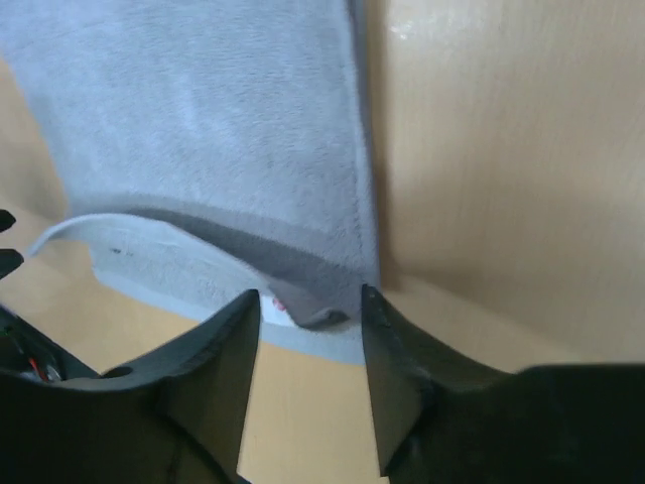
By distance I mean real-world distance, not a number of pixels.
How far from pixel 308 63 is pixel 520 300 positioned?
0.113m

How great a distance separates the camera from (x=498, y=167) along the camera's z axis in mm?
127

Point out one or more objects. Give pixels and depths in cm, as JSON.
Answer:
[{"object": "grey towel", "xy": [222, 131], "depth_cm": 17.7}]

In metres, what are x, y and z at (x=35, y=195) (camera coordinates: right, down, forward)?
(-0.249, -0.043, 0.339)

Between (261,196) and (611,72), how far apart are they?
131 mm

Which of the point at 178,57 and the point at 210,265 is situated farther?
the point at 210,265

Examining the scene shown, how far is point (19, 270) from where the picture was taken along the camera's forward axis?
1.461ft

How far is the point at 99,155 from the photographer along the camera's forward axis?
9.60 inches

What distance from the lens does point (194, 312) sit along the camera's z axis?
0.262 metres

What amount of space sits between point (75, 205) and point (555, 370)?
330 mm

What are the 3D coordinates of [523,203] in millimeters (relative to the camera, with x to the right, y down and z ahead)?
(64, -13, 127)

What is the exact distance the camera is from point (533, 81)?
0.113 metres

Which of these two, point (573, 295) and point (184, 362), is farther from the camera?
point (573, 295)

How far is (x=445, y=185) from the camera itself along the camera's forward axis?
0.138 metres

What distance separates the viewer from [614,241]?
0.117 meters

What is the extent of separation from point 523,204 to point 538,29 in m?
0.050

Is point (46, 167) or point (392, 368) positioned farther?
point (46, 167)

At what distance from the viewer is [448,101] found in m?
0.127
